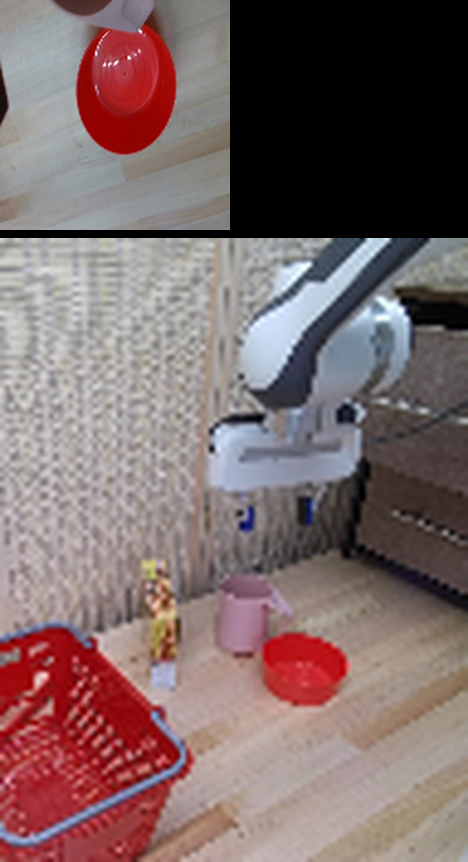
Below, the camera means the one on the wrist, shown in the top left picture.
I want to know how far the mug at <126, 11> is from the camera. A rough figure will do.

17 cm

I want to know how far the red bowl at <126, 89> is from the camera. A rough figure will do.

29 cm

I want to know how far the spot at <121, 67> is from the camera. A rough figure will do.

28 cm

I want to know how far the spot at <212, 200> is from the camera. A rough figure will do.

37 cm

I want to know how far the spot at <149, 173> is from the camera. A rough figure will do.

35 cm

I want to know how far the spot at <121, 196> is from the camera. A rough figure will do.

36 cm

